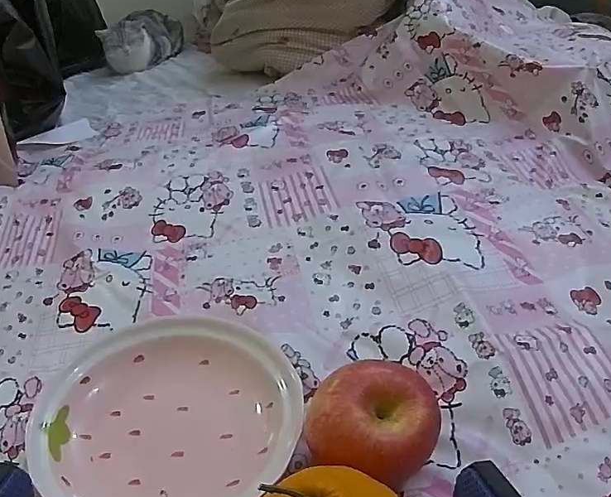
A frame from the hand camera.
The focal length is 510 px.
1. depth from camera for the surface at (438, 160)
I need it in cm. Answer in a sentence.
The distance from the camera to the surface at (438, 160) is 63.3 cm.
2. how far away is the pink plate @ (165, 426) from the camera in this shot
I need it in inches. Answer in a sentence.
The distance between the lens and the pink plate @ (165, 426) is 13.7 in.
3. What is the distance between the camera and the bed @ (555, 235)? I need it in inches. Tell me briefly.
The bed @ (555, 235) appears at a camera distance of 19.0 in.
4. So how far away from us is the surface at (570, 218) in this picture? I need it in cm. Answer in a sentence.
The camera is separated from the surface at (570, 218) by 50.7 cm.
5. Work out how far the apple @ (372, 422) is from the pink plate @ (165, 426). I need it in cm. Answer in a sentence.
In the real scene, the apple @ (372, 422) and the pink plate @ (165, 426) are separated by 16.2 cm, point to point.
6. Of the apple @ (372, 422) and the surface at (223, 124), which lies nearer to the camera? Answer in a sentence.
In this photo, of the apple @ (372, 422) and the surface at (223, 124), the one closer to the camera is the apple @ (372, 422).
